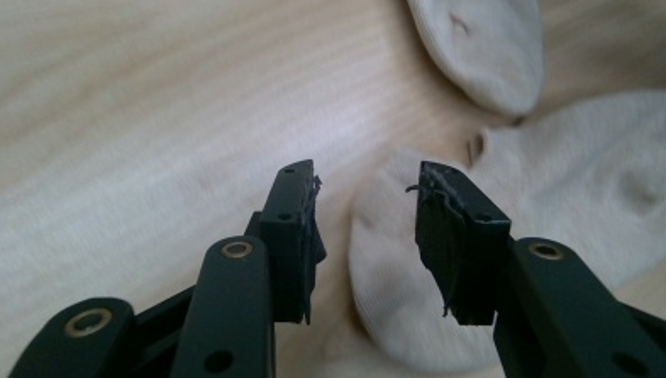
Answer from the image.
**Question:** How far is pixel column 307, row 111 to pixel column 526, row 80, in centimetres? Number only.
**Answer:** 11.3

**Question:** How far is pixel column 338, row 300 to pixel column 317, row 355, in centimetres? Number only.
**Answer:** 1.8

**Question:** How far is pixel column 207, row 95 to pixel column 92, row 107, in centimetres? Number only.
**Answer:** 3.6

**Question:** How much extra depth does pixel column 546, row 12 have over pixel column 317, row 355, in centimetres? Number only.
**Answer:** 8.1

